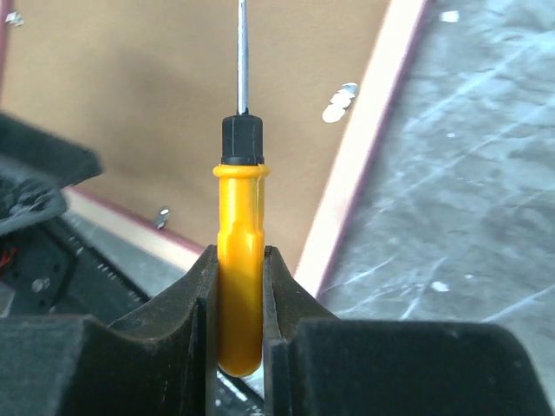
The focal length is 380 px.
estimated 3D distance, pixel 538,243 to pixel 438,38	12 centimeters
depth at pixel 25,61	30 centimeters
pixel 39,235 vs pixel 112,26 closest	pixel 112,26
